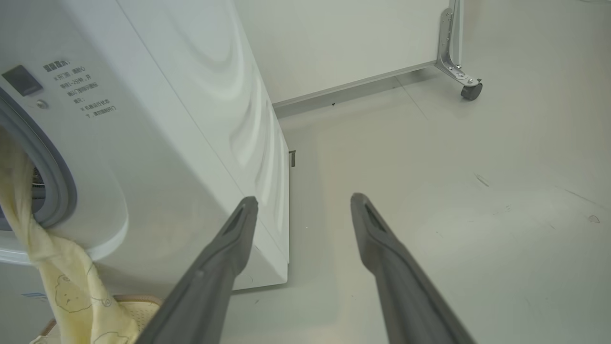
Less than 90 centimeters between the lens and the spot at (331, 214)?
Yes
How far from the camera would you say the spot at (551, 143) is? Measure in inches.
Approx. 21.5 inches
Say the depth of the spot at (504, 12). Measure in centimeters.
Approx. 112.5 centimeters
